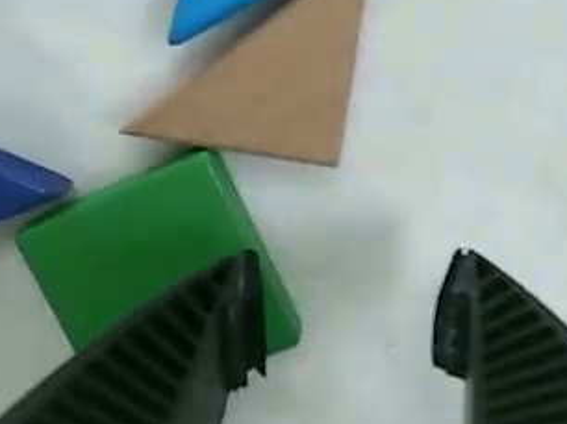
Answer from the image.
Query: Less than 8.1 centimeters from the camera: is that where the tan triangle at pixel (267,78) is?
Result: nope
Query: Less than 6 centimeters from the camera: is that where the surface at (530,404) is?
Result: nope
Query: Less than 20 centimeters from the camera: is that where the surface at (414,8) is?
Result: yep
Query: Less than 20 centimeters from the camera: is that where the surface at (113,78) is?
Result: yep
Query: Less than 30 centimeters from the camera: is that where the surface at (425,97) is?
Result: yep
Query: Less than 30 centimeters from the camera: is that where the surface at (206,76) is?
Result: yep
